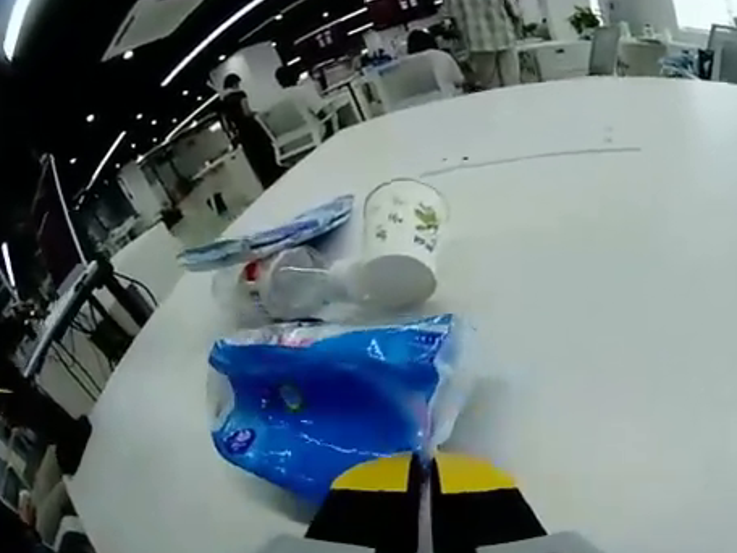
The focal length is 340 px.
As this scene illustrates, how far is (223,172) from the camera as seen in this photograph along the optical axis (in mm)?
4602

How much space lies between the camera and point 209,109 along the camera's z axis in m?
4.960

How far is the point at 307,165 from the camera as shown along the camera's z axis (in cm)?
81.2

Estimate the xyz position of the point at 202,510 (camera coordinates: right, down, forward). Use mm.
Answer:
(-119, 149, 170)

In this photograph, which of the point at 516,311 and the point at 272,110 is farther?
the point at 272,110

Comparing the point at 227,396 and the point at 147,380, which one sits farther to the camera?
the point at 147,380

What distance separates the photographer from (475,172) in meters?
0.381

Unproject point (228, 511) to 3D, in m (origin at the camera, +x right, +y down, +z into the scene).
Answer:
(-0.094, 0.140, 0.163)

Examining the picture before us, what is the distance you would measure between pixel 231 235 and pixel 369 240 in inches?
18.54

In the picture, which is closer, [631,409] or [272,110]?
[631,409]

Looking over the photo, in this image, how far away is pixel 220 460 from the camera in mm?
200

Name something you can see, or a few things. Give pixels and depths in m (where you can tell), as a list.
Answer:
- round white table (707, 251): 0.149 m
- blue flat pack (267, 235)
- blue plastic wipes pack (325, 398): 0.139 m
- white paper cup (398, 236): 0.223 m

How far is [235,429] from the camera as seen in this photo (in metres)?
0.155

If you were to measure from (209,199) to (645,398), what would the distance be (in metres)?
5.455

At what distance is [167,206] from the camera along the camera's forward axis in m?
5.060

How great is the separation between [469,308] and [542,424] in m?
0.095

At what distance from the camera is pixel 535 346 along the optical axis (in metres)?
0.167
